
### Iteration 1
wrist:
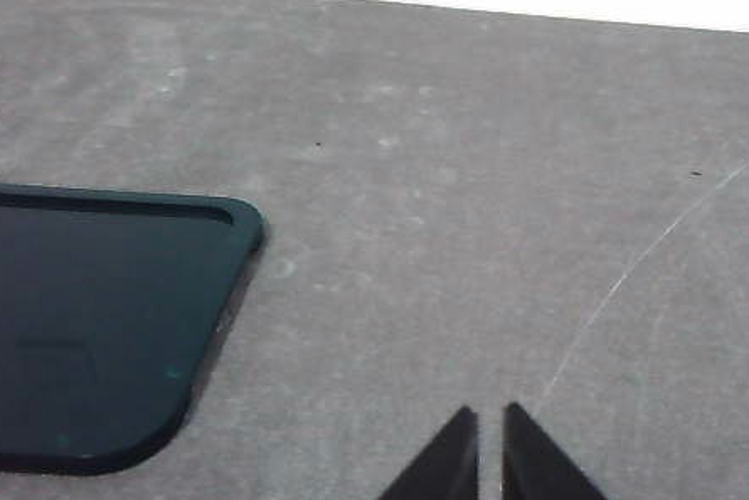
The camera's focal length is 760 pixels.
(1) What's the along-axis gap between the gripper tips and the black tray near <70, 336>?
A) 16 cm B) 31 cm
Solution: A)

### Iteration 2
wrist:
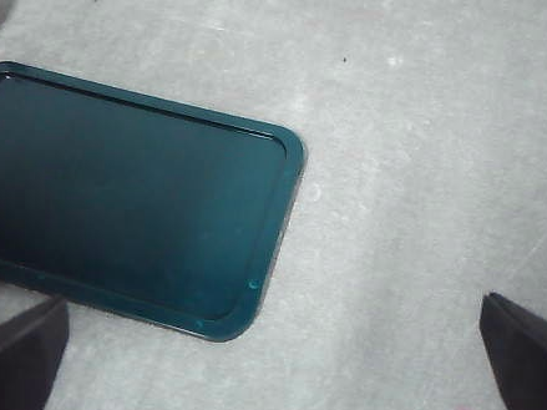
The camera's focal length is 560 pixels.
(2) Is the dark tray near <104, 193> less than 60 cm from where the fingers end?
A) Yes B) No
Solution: A)
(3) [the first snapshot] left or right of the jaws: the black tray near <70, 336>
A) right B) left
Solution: B)
